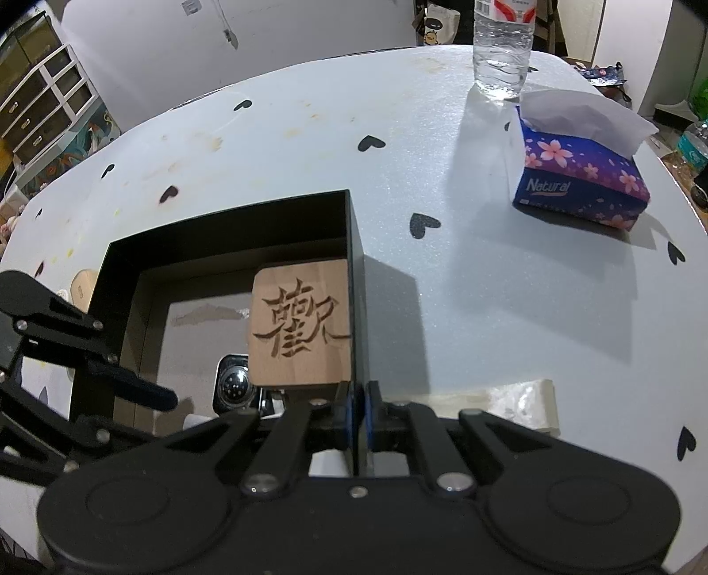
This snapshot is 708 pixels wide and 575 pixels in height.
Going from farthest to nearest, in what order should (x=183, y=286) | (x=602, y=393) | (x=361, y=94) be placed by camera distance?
1. (x=361, y=94)
2. (x=183, y=286)
3. (x=602, y=393)

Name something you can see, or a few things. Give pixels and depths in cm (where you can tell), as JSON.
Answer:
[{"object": "block", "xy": [301, 320], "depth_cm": 18.7}, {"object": "beige case", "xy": [83, 288], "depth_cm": 23.0}, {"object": "blue floral tissue box", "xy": [579, 177], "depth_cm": 19.1}, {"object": "water bottle", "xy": [502, 49]}, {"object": "clear plastic strip", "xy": [517, 403]}]

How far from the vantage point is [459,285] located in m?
0.223

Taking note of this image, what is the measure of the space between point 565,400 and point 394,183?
21.9 cm

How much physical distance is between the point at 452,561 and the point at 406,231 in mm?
233

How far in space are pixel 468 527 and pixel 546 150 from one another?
24.7 cm

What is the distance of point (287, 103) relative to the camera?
14.13 inches

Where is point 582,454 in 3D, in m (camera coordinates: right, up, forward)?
(0.050, -0.034, 0.057)

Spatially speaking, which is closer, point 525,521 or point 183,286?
point 525,521

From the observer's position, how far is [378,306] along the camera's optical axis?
0.738ft

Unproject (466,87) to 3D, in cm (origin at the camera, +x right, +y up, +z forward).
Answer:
(13.1, 27.4, 33.1)

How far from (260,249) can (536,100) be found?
236 millimetres

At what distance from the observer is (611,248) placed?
0.217 meters

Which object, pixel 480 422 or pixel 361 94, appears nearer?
pixel 480 422

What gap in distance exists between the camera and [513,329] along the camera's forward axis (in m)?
0.205

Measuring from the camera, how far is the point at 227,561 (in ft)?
0.112

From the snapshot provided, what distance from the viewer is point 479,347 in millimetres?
204

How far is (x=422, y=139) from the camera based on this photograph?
29.4 centimetres
